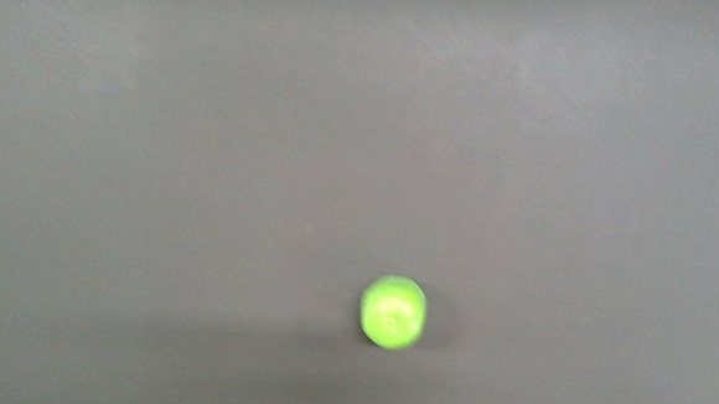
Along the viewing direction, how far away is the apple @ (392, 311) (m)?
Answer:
0.49 m
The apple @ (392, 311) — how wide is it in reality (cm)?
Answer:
7 cm
